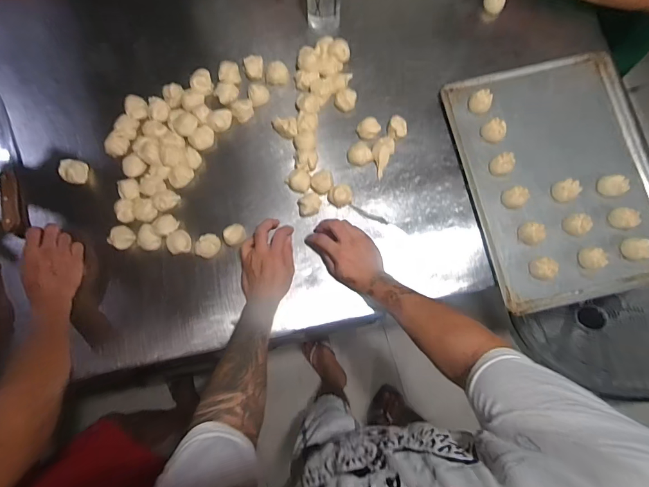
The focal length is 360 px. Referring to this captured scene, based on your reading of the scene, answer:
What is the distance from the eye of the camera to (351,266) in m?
0.645

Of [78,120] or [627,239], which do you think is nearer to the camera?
[627,239]

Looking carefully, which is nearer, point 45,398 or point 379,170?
point 45,398

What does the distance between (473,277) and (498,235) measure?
9.1 centimetres

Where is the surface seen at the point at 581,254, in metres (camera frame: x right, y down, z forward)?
(0.467, 0.019, 0.661)

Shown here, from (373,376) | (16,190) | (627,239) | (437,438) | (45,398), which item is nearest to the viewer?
(437,438)

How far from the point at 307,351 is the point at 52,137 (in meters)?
1.063

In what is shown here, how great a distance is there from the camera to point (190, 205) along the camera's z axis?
721 mm

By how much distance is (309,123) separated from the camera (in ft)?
2.357

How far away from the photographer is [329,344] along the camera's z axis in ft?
4.747

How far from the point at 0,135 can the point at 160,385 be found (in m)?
1.029

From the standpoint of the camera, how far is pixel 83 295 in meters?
0.692

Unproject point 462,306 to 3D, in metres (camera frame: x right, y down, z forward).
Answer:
(0.257, 0.117, 0.678)

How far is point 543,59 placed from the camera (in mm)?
751

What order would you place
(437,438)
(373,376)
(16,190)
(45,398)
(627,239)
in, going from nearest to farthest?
(437,438) → (45,398) → (627,239) → (16,190) → (373,376)

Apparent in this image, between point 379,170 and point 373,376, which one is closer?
point 379,170

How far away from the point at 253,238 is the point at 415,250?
1.018 ft

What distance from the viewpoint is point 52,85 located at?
0.770 metres

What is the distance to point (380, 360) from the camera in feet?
4.758

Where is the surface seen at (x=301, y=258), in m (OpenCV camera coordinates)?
(-0.044, 0.029, 0.699)

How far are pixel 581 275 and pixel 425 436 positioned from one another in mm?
484

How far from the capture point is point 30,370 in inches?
18.63

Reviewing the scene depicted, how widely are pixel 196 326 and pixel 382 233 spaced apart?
0.395m
